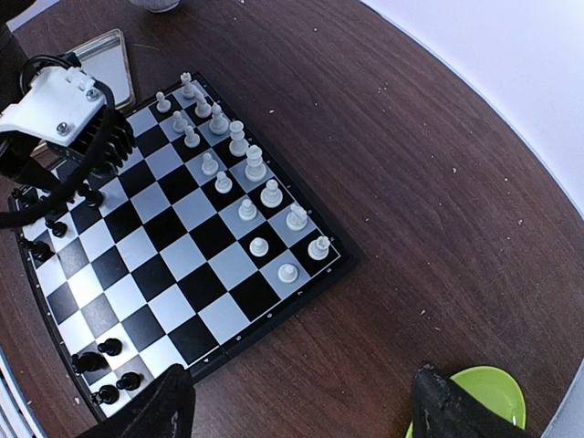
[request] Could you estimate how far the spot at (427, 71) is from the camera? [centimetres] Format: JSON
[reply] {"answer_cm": 39.5}
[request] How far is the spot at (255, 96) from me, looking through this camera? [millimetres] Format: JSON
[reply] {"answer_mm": 341}
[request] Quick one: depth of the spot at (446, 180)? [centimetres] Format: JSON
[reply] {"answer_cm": 32.8}
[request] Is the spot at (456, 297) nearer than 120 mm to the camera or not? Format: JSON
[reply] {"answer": false}
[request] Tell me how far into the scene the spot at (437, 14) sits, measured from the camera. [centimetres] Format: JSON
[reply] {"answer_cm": 38.4}
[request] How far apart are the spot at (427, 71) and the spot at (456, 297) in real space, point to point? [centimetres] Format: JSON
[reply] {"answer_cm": 31.8}
